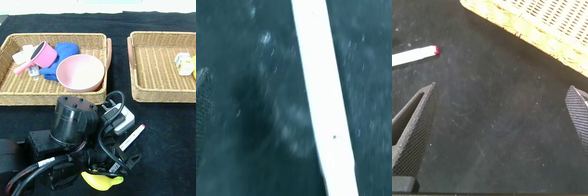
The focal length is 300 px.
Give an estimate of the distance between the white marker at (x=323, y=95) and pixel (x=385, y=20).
Approx. 0.058m

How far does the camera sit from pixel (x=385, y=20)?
Approx. 0.166m

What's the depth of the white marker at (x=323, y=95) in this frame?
Approx. 0.149m

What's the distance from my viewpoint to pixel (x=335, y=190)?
Approx. 0.144m

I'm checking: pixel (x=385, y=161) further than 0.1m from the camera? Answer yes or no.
Yes

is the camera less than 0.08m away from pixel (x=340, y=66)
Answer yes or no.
No

